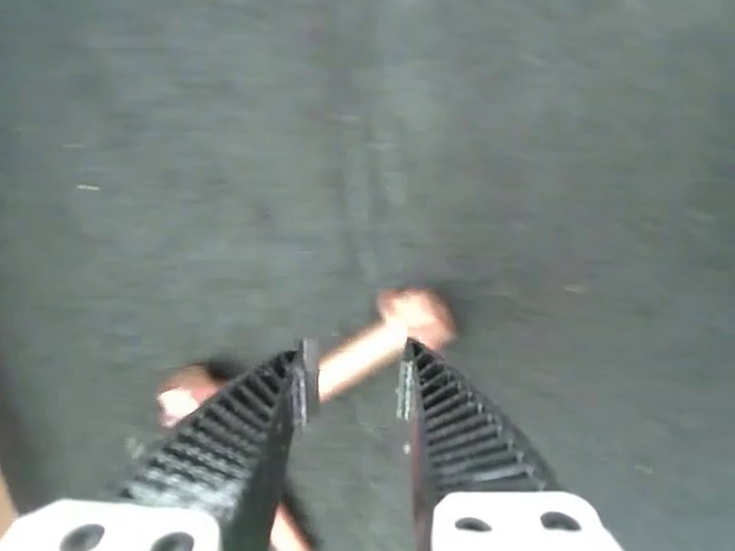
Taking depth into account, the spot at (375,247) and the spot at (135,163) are 7 centimeters apart.
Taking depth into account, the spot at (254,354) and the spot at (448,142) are 8 centimeters apart.
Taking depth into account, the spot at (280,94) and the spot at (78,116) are 6 centimeters apart.
